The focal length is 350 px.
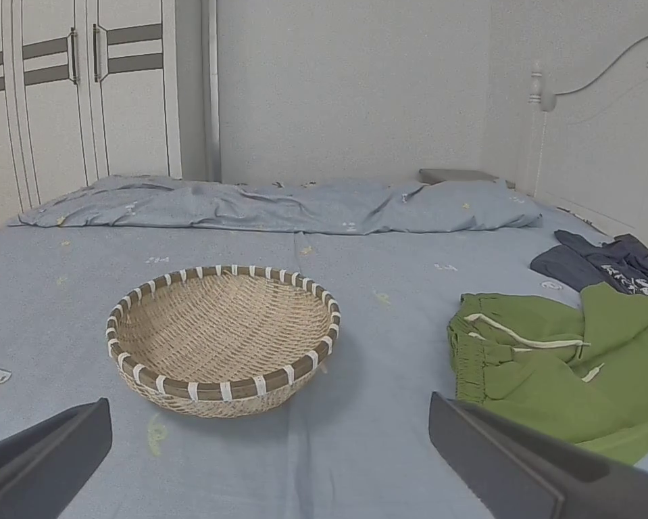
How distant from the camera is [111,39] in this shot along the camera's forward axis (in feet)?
3.530

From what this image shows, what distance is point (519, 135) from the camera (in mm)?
1603

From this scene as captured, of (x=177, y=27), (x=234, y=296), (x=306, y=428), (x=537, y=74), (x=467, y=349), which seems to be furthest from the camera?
(x=537, y=74)

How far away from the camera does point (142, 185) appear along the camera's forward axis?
105.8cm

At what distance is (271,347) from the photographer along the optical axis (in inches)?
17.93

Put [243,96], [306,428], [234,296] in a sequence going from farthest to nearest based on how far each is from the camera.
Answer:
[243,96], [234,296], [306,428]

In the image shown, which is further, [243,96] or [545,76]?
[243,96]

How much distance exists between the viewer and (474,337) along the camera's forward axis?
0.419 meters

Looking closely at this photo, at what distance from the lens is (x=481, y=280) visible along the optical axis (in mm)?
689

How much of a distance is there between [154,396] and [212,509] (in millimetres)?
111

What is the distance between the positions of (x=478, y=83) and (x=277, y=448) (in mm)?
2145

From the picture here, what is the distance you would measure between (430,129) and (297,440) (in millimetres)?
1921

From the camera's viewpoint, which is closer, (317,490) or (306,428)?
(317,490)

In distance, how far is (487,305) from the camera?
554 mm

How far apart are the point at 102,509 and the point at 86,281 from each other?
481mm

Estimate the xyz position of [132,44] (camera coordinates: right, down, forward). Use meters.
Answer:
(-0.738, -0.849, 1.102)

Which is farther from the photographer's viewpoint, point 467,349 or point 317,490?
point 467,349

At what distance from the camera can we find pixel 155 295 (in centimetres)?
45.8

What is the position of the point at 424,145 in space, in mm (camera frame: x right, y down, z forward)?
(582, -637, 1929)

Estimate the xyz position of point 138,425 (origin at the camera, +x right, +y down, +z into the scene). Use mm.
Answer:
(-186, 176, 313)

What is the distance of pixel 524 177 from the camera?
59.38 inches

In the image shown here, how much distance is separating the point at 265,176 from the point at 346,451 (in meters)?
1.732

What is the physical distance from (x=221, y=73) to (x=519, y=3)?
1.575m
